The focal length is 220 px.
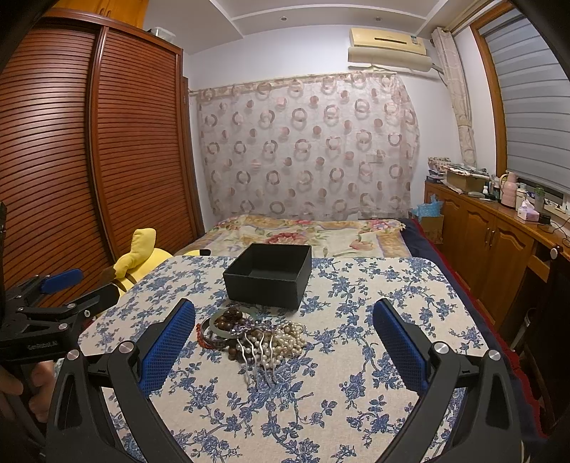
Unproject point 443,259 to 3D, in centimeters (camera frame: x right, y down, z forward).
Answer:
(83.6, 9.8, 92.6)

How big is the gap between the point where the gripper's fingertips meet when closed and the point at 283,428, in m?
0.156

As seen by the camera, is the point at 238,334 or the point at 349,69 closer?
the point at 238,334

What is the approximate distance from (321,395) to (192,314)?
0.182 m

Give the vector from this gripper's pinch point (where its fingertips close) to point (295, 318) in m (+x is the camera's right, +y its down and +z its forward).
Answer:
(0.016, 0.083, 0.194)

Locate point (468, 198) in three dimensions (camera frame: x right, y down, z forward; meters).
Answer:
(1.340, -0.304, 1.152)

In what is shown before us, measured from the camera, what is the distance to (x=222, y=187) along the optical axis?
232.8 cm

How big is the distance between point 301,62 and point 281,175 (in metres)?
1.269

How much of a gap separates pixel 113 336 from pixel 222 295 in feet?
0.752

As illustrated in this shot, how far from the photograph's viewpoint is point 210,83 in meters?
1.900

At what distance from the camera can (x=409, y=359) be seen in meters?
0.067

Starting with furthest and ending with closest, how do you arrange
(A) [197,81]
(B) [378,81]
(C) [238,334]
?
(A) [197,81] → (B) [378,81] → (C) [238,334]

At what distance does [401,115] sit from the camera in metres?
1.690

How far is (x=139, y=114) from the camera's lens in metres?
0.838

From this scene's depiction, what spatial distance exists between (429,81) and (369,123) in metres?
0.952

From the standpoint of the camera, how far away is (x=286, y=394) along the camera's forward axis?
20.1 centimetres

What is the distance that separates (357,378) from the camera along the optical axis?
20.9cm

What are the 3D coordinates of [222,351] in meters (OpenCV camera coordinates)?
(-0.084, 0.153, 0.266)

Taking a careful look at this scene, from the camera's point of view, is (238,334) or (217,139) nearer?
(238,334)

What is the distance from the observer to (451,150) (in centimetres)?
169.3

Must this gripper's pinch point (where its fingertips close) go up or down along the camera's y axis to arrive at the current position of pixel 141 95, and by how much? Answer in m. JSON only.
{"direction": "up", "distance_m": 0.823}

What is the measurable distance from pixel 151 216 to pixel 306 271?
1020 millimetres

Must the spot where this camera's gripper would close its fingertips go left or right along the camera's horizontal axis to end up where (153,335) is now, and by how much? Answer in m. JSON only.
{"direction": "left", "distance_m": 0.057}

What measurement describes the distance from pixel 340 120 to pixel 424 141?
3.005 ft

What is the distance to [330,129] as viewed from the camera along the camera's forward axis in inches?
75.72

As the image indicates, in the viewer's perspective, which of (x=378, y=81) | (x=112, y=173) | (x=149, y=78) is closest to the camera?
(x=112, y=173)
